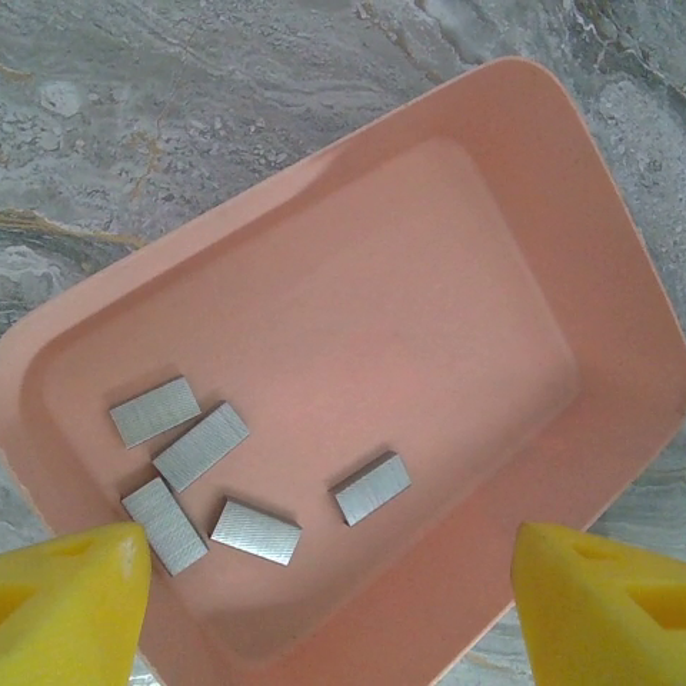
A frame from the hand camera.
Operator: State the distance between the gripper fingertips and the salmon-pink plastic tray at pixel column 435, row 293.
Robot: roughly 12 cm
